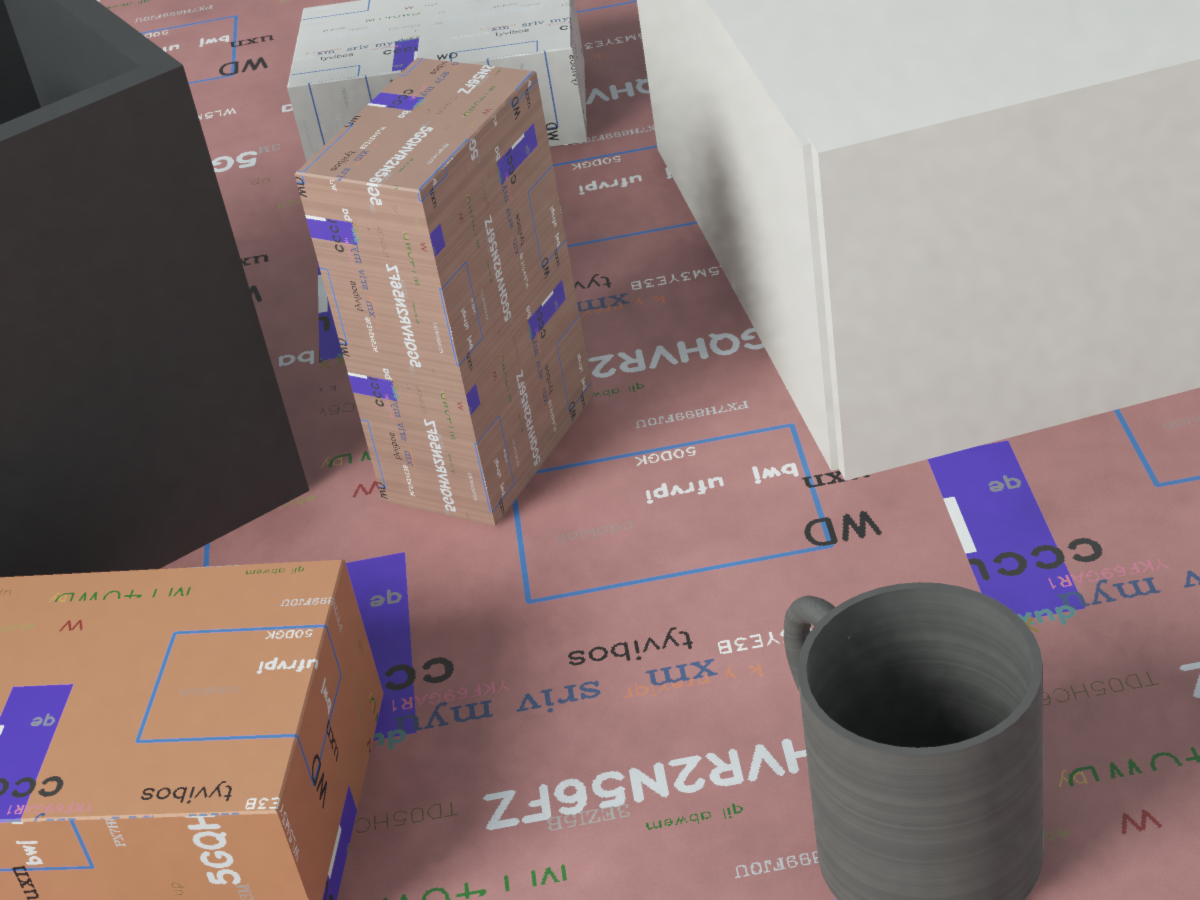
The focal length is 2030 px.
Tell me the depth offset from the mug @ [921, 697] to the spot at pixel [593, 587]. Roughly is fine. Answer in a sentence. The spot at pixel [593, 587] is farther from the camera than the mug @ [921, 697] by 13 centimeters.
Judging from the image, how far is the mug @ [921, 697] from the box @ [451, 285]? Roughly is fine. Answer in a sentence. Taking depth into account, the mug @ [921, 697] and the box @ [451, 285] are 25 centimeters apart.
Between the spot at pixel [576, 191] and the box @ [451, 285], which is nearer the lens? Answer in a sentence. When the box @ [451, 285] and the spot at pixel [576, 191] are compared by distance to the camera, the closer is the box @ [451, 285].
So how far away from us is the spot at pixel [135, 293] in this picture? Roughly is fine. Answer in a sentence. The spot at pixel [135, 293] appears at a camera distance of 83 centimeters.
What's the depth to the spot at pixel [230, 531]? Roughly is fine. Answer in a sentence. The spot at pixel [230, 531] sits 92 centimeters from the camera.
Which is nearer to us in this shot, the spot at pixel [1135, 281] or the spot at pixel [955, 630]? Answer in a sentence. Weighing the spot at pixel [1135, 281] against the spot at pixel [955, 630] for camera distance, the nearer is the spot at pixel [955, 630].
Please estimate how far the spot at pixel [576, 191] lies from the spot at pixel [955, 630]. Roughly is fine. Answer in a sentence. The spot at pixel [576, 191] and the spot at pixel [955, 630] sit about 48 centimeters from each other.
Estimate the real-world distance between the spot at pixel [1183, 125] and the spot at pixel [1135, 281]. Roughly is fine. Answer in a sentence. A straight line from the spot at pixel [1183, 125] to the spot at pixel [1135, 281] would be 7 centimeters long.
